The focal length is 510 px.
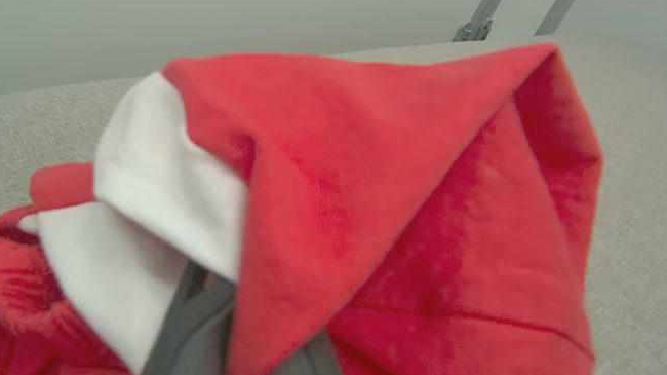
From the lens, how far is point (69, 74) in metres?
0.607

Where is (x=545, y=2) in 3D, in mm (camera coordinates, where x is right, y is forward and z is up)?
(440, 1141, 389)

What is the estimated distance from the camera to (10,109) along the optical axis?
28.2cm

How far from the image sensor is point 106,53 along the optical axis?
628 mm

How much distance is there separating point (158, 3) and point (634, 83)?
1.945 feet

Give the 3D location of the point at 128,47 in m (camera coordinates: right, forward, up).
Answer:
(-0.275, 0.644, 0.190)

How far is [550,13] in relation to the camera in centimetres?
113.7

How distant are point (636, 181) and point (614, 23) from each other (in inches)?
29.70

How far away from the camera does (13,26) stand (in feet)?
1.707

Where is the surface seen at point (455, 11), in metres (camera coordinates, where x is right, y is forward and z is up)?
(0.253, 1.124, 0.372)

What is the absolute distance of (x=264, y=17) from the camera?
0.774 meters

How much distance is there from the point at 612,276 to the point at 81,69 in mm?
611

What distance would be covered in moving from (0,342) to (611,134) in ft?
1.634

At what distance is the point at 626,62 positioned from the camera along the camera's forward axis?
731 millimetres

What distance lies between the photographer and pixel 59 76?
59.9cm

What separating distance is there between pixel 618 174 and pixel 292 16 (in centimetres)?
55.2

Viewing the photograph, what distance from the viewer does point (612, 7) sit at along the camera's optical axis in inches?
41.00
